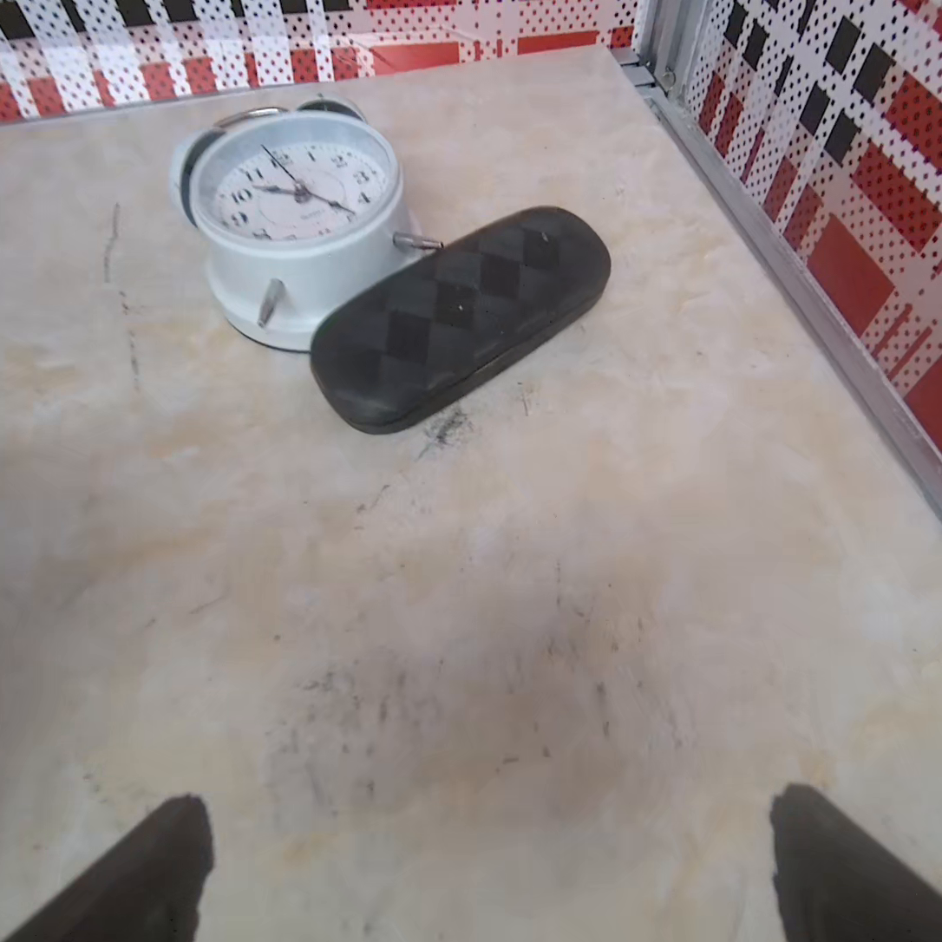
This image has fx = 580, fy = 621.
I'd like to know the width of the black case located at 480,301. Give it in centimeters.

About 6.5 cm across.

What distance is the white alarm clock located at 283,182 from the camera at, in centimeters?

I'd say 29.4 cm.

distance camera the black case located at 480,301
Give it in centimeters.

Estimated at 27.8 cm.

